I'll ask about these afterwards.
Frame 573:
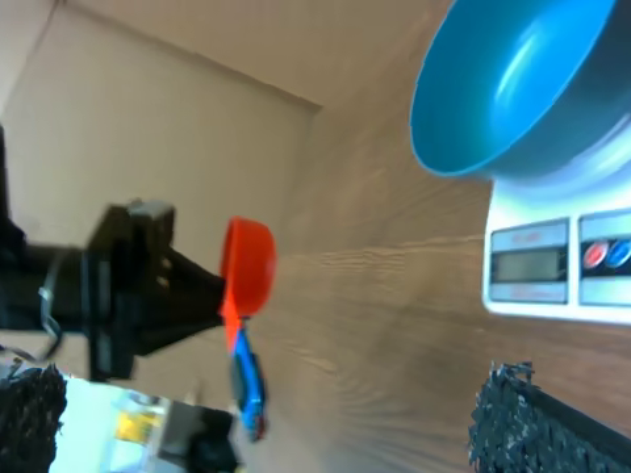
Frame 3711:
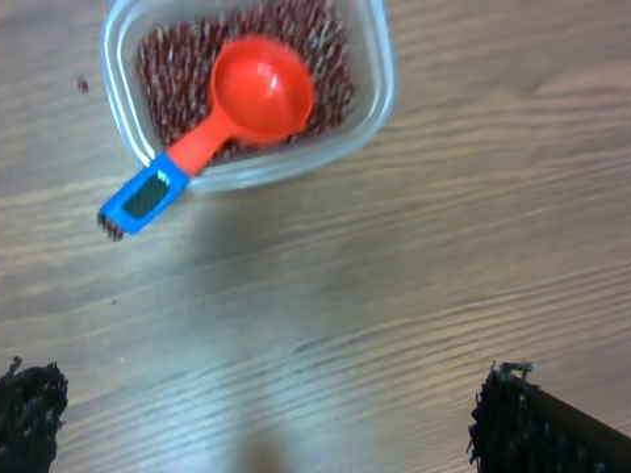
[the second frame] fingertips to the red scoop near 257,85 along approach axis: 20 centimetres
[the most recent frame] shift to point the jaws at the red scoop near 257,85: left: 1 centimetre and up: 5 centimetres
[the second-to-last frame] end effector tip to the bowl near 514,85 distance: 33 centimetres
